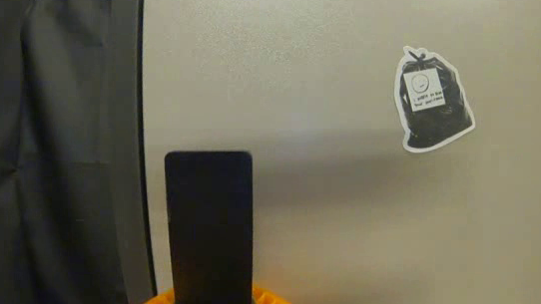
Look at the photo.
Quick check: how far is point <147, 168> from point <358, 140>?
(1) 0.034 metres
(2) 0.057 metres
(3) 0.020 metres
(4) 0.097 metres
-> (4)
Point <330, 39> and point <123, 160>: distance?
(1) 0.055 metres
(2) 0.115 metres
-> (2)
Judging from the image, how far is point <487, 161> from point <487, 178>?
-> 0.010 metres
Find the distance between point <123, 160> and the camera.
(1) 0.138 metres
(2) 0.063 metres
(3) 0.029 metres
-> (1)
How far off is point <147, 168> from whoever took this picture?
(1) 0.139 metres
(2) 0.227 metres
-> (1)
